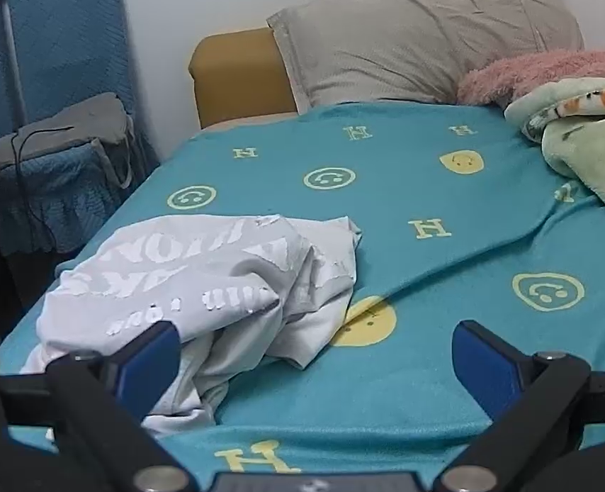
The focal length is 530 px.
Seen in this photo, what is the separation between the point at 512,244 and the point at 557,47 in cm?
71.0

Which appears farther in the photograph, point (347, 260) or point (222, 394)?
point (347, 260)

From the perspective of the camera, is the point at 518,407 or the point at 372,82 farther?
the point at 372,82

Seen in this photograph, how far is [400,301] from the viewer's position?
480 millimetres

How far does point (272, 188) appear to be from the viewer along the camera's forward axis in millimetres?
759

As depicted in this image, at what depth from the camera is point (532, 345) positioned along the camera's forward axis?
1.359ft

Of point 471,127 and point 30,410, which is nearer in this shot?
point 30,410

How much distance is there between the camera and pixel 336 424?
13.98 inches

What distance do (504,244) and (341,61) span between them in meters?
0.644

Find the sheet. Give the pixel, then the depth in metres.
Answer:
[450, 261], 0.519 metres

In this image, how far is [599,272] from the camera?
486mm

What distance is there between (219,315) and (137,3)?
1233mm

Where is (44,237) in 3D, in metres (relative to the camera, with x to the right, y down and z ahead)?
(-0.597, -0.010, 1.121)

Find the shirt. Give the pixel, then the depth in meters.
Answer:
(202, 296), 0.358 meters

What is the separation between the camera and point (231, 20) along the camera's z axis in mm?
1272

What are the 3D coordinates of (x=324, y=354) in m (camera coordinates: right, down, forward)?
(0.018, 0.088, 0.424)

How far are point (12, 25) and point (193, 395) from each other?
1406mm

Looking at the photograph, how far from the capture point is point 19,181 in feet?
3.439

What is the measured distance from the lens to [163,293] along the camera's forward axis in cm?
37.0
